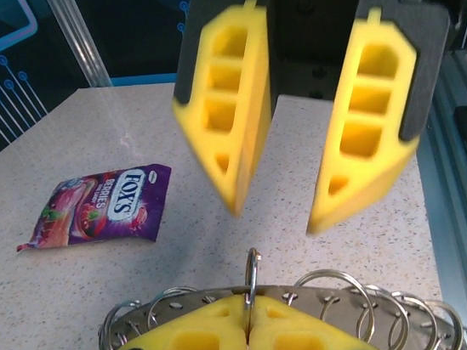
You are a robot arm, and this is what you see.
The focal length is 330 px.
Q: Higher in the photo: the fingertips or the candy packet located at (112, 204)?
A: The candy packet located at (112, 204).
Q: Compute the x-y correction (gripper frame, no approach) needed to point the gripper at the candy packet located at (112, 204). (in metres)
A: 0.163 m left / 0.116 m down.
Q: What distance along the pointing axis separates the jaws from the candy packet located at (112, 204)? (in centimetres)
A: About 27.5 cm.
